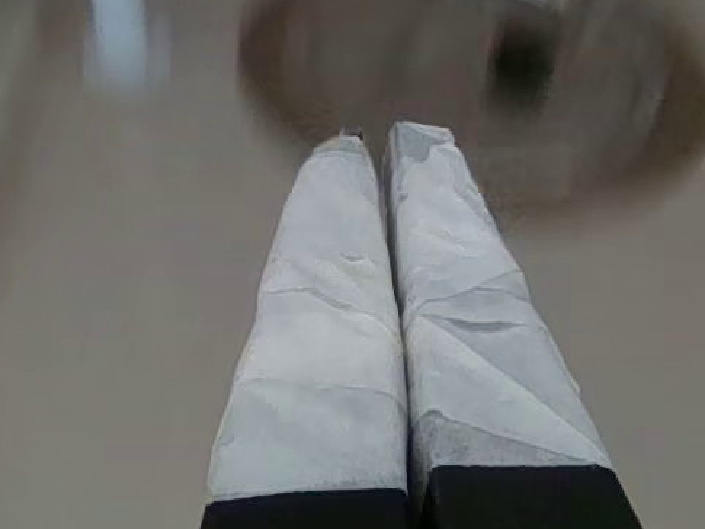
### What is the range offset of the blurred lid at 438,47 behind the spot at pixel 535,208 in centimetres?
approx. 9.9 cm

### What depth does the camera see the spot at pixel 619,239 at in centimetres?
approx. 52.5 cm

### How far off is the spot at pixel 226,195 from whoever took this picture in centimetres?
approx. 52.5 cm

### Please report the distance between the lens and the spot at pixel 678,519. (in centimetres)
approx. 41.3 cm

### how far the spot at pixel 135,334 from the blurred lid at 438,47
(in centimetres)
approx. 30.2 cm

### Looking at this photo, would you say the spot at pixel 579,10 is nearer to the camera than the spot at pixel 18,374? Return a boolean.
false

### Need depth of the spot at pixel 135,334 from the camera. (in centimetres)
approx. 45.7 cm

